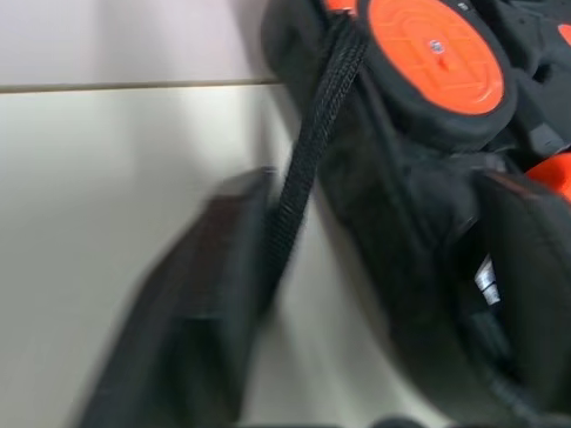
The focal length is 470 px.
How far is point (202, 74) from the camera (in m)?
0.12
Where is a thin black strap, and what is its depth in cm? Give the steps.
Position in the image: (344, 45)
Edge pixels: (262, 309), (353, 20)
Size in the image = sqrt((353 - 262)^2 + (309 - 20)^2) = 303 px
Real size ≈ 6.6 cm
Distance from the camera = focal length * real size / size in the image = 470 * 6.6 / 303 = 10.2 cm
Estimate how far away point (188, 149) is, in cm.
10.8
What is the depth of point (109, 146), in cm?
10.0
